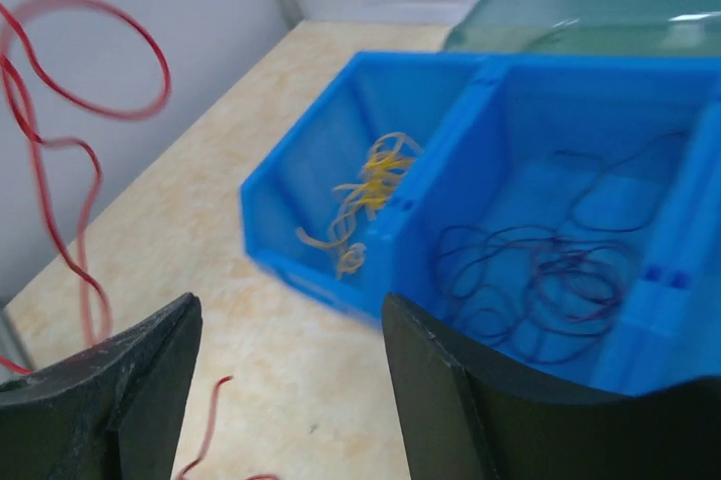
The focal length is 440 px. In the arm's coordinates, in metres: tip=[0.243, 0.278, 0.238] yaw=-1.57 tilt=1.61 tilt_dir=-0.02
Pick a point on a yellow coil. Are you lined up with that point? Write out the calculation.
Yellow coil: at (369, 193)
Going straight down, the gripper lands at: (419, 473)
Offset right in the image ≈ 0.001 m
Offset up in the image ≈ 0.254 m
Image right, in the arm's axes = (cos(yaw), sin(yaw)) = (cos(-1.57), sin(-1.57)) = (0.001, -1.000)
Image up, in the arm's axes = (-sin(yaw), cos(yaw)) = (1.000, 0.001)
Move = offset right · image right + offset up · image up = 0.001 · (0.001, -1.000) + 0.254 · (1.000, 0.001) = (0.254, -0.001) m
Goal = tip + move = (0.243, 0.278) + (0.254, -0.001) = (0.497, 0.277) m
Distance to move = √(0.254² + (-0.001)²) = 0.254 m
Lined up (within 0.02 m)? 0.254 ≥ 0.02, so no
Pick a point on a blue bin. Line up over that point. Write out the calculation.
Blue bin: at (395, 90)
Going straight down, the gripper lands at: (419, 473)
Offset right in the image ≈ 0.054 m, ignoring height (the point only appears left of the landing spot because of the viewpoint)
Offset up in the image ≈ 0.335 m
Image right, in the arm's axes = (cos(yaw), sin(yaw)) = (cos(-1.57), sin(-1.57)) = (0.001, -1.000)
Image up, in the arm's axes = (-sin(yaw), cos(yaw)) = (1.000, 0.001)
Move = offset right · image right + offset up · image up = 0.054 · (0.001, -1.000) + 0.335 · (1.000, 0.001) = (0.335, -0.054) m
Goal = tip + move = (0.243, 0.278) + (0.335, -0.054) = (0.578, 0.224) m
Distance to move = √(0.335² + (-0.054)²) = 0.339 m
Lined up to begin with (within 0.02 m)? 0.339 ≥ 0.02, so no
